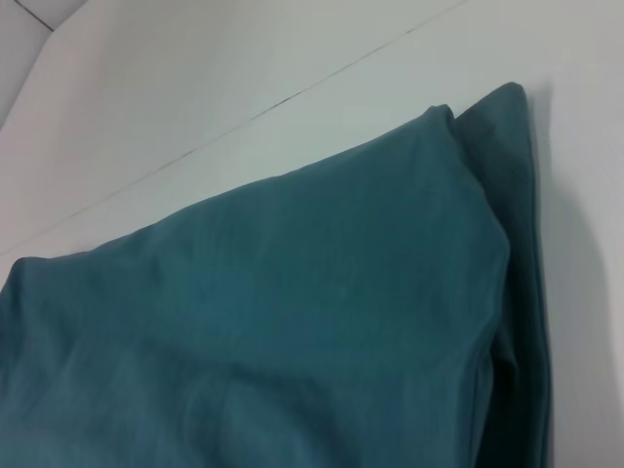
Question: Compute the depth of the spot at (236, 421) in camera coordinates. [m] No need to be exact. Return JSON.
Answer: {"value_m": 0.31}

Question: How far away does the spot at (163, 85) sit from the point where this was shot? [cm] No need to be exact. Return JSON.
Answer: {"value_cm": 64}

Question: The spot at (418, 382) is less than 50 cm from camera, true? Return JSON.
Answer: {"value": true}

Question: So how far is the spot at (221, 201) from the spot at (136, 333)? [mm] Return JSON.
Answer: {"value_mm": 109}

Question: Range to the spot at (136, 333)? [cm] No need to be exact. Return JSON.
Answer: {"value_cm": 41}

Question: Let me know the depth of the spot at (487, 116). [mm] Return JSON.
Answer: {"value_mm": 303}

